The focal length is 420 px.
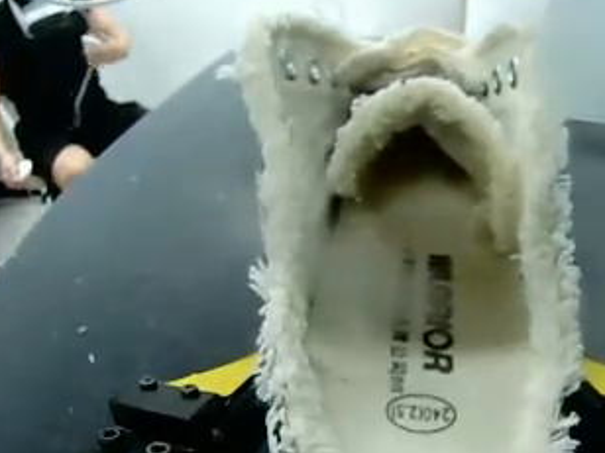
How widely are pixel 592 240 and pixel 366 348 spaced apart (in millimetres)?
138

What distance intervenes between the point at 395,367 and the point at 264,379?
40 mm

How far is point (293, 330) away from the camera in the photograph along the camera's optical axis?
8.7 centimetres

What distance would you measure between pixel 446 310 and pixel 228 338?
7.8cm

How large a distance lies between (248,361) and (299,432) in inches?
1.39

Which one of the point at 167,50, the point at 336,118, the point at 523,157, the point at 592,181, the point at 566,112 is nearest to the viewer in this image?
the point at 523,157

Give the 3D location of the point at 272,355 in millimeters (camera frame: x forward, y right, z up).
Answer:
(83, -7, -26)

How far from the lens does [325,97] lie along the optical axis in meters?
0.150

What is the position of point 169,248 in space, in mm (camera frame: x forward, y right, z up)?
(198, -66, -10)

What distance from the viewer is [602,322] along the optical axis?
0.415ft

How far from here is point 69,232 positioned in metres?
0.221

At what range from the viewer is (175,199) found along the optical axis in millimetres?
238

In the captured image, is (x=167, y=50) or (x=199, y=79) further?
(x=167, y=50)

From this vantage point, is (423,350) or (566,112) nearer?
(423,350)

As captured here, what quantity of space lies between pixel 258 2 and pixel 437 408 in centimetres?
157.8

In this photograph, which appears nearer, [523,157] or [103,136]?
[523,157]

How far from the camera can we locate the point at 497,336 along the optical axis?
0.350ft

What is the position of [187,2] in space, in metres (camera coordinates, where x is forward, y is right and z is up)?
(1.430, -0.503, 0.847)

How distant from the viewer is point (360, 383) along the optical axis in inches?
3.99

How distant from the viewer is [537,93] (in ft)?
0.299

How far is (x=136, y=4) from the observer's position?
1.456 m

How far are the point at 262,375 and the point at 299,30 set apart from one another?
0.107 m

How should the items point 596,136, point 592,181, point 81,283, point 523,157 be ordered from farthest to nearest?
point 596,136 → point 592,181 → point 81,283 → point 523,157
